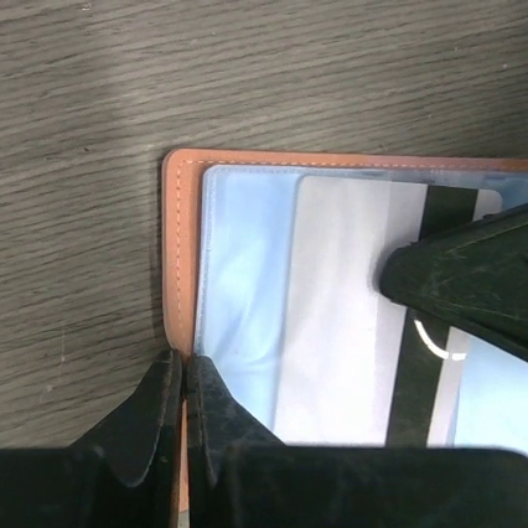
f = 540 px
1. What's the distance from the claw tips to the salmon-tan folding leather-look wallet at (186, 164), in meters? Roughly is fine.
0.05
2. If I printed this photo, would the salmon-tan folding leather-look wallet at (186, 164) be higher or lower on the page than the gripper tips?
higher
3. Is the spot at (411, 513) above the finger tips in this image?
no
